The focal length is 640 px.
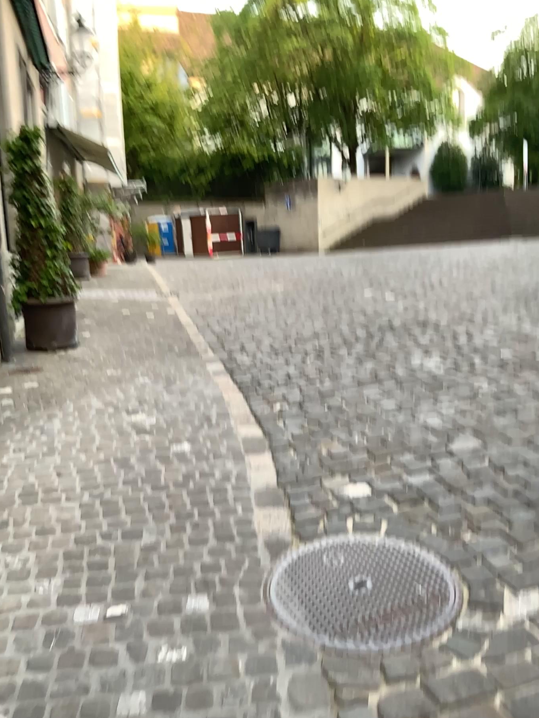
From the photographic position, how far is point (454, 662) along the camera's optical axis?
6.57ft

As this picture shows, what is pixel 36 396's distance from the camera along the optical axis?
4.79 metres

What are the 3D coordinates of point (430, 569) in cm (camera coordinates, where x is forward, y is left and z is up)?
(248, -63, -82)

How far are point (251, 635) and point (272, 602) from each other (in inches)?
7.7

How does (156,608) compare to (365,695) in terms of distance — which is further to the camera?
(156,608)

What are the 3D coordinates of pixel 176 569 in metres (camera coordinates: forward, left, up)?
(2.53, 0.37, -0.84)

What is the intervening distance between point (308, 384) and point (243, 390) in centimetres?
52

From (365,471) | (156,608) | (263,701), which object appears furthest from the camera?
(365,471)

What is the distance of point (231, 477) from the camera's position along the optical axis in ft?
11.1

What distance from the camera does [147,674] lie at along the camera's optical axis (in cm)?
197

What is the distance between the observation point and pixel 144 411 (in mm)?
4413

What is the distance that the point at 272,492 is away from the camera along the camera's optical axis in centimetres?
322

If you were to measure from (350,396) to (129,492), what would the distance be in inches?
79.6

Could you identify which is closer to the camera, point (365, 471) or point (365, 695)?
point (365, 695)

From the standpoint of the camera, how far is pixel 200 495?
10.4ft

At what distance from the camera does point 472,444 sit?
3.64 metres

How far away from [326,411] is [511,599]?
87.9 inches

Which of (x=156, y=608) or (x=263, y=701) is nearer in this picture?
(x=263, y=701)

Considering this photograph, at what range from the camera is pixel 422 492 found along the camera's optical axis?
3.13 m

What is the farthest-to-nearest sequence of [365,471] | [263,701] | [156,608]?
1. [365,471]
2. [156,608]
3. [263,701]

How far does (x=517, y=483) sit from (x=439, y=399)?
1.38m

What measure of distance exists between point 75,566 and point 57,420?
6.17ft

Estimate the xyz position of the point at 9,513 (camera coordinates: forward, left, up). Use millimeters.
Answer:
(2969, 1215, -723)
